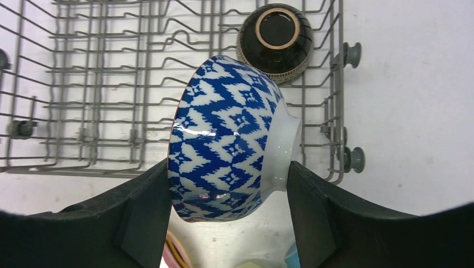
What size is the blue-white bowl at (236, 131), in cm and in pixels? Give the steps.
Real size ≈ 9.3 cm
Edge pixels: (205, 220), (259, 71)
Size in pixels = √((259 − 205)² + (220 − 71)²) = 158 px
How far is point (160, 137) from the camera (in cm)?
37.3
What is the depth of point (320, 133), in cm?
35.0
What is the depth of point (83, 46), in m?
0.399
